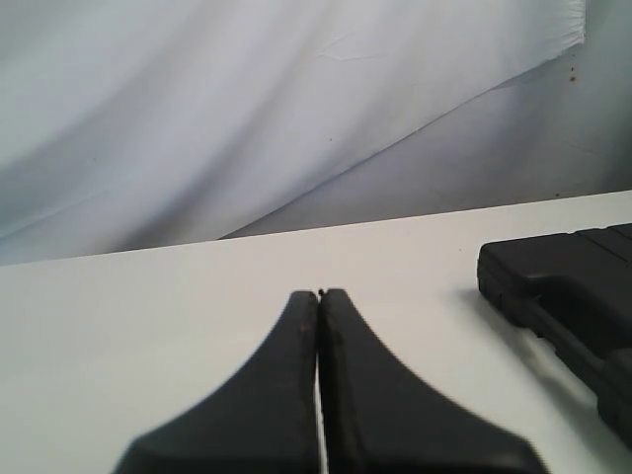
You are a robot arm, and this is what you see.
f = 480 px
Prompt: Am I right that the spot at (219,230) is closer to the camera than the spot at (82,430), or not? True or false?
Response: false

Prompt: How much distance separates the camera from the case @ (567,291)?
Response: ~44 centimeters

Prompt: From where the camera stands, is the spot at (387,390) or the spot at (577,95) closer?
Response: the spot at (387,390)

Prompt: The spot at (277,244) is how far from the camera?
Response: ~68 centimeters

